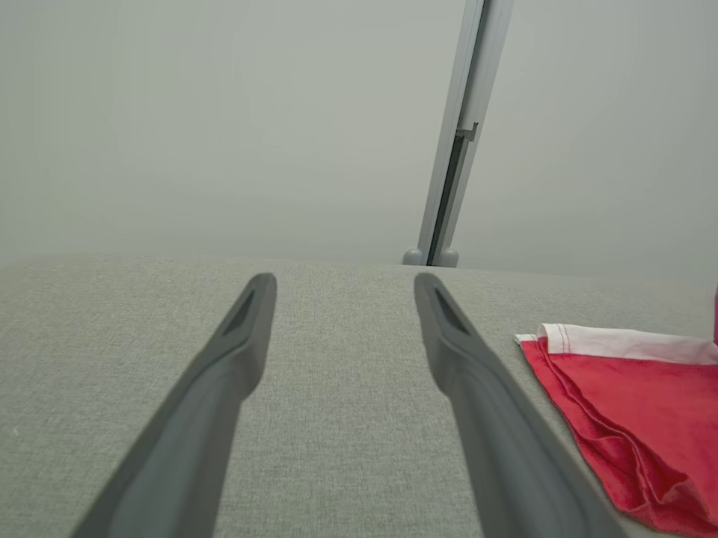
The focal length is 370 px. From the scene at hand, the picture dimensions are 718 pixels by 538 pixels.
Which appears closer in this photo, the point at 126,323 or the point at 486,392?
the point at 486,392

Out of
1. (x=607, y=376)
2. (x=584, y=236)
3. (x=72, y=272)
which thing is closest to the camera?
(x=607, y=376)

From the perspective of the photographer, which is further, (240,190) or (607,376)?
(240,190)

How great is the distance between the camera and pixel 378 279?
16.32 inches

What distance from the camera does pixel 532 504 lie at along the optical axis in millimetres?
52

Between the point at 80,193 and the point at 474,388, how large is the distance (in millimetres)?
896

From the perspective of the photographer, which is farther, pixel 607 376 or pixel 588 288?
pixel 588 288

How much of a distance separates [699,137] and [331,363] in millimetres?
951

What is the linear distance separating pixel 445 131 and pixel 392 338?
0.543m

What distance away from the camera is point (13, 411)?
8.18 inches

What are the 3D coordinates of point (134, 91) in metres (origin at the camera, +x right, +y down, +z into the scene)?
(-0.403, -0.320, 0.648)

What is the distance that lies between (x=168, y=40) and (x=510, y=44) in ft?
1.966

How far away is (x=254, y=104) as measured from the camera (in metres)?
0.672

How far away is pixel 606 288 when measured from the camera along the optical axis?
0.453 m

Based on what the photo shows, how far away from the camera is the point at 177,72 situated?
0.639 metres

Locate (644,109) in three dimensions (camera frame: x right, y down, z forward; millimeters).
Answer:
(573, -322, 719)

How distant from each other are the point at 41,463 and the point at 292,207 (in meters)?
0.631

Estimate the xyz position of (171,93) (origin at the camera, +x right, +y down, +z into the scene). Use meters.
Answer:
(-0.338, -0.319, 0.653)

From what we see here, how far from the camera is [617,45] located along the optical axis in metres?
0.663

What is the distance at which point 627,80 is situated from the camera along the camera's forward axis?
2.270ft

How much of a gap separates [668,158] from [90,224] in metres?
1.244

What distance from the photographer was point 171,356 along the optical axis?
266 mm

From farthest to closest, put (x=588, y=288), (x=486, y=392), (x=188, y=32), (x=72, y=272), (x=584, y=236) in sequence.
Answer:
(x=584, y=236)
(x=188, y=32)
(x=588, y=288)
(x=72, y=272)
(x=486, y=392)
